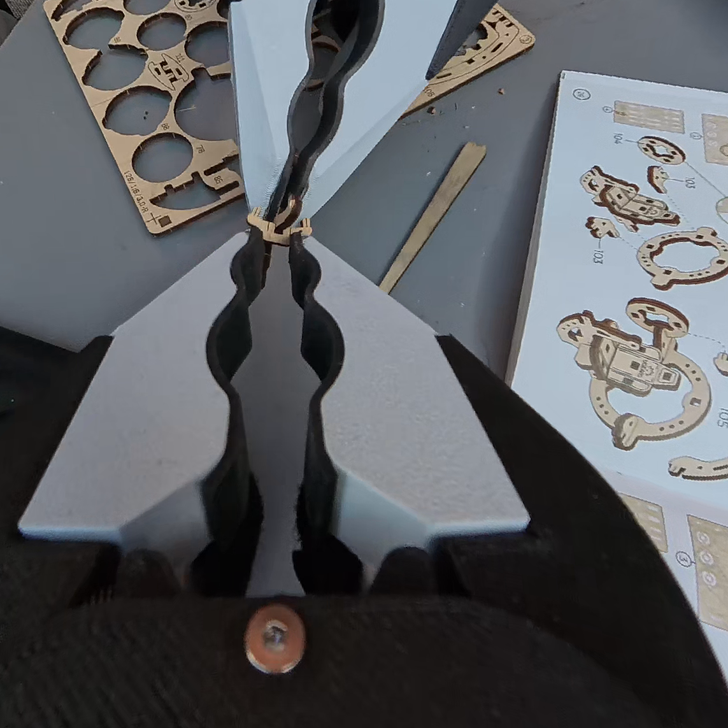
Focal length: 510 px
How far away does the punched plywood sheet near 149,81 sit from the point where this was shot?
roughly 20.5 cm
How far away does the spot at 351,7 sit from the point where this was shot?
roughly 15.4 cm
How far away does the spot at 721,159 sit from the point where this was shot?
roughly 19.4 cm
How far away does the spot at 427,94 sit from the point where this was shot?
roughly 20.5 cm
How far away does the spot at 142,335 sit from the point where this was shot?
roughly 9.1 cm
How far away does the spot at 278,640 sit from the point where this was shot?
roughly 5.7 cm
